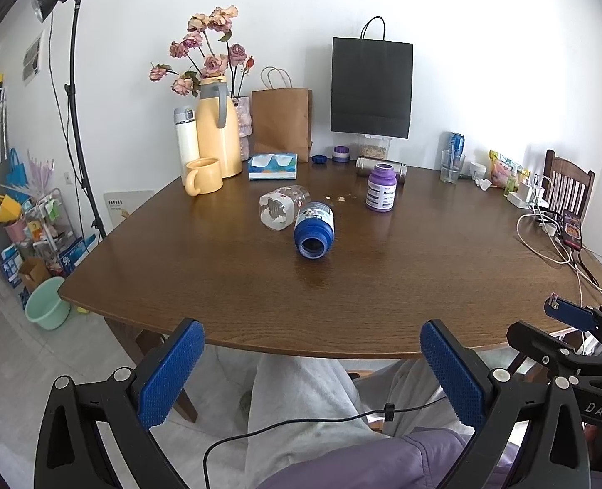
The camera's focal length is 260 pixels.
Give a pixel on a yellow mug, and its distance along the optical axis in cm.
(203, 175), 63 centimeters
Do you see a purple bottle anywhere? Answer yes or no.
yes
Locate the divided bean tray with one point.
not found
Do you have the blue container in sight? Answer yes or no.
yes
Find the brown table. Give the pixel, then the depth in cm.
(230, 293), 34 centimeters
